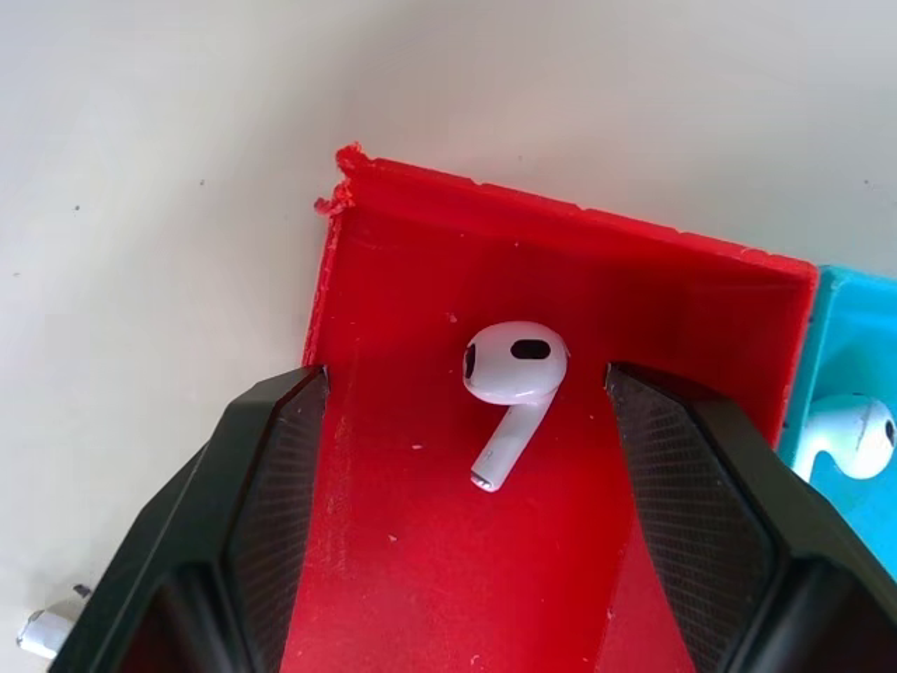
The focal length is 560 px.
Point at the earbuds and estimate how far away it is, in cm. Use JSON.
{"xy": [510, 377], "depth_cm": 9.8}
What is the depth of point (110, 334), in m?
0.105
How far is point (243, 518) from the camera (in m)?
0.062
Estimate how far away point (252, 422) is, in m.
0.073
